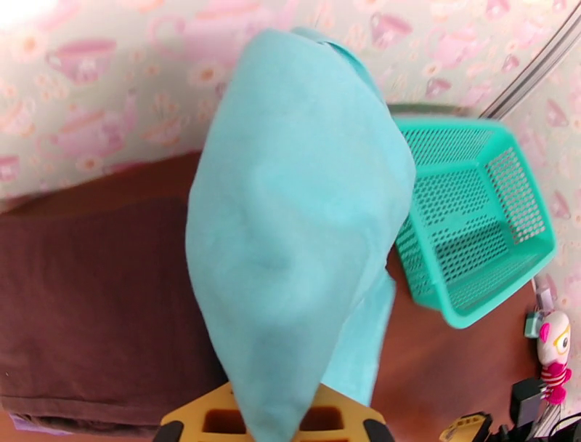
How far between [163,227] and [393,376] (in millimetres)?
331

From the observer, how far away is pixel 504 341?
388 mm

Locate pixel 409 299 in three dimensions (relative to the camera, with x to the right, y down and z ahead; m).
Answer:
(0.179, 0.095, 0.381)

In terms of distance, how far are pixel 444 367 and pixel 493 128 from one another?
40.2 cm

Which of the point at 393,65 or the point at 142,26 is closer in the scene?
the point at 142,26

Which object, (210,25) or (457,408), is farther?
(457,408)

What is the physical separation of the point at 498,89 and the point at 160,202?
2.082 ft

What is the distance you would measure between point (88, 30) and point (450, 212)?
532mm

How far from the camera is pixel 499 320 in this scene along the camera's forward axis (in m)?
0.399

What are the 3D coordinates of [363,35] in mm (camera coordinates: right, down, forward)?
(95, -214, 276)

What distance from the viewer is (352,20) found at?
0.251 meters

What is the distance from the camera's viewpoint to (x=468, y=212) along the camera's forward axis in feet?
1.479

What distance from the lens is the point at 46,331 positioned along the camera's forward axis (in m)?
0.239

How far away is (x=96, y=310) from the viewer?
25.1 cm

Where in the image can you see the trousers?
[290,218]

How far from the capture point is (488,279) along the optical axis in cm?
36.5

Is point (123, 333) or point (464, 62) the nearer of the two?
point (123, 333)

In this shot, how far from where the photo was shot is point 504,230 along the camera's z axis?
45.6 centimetres
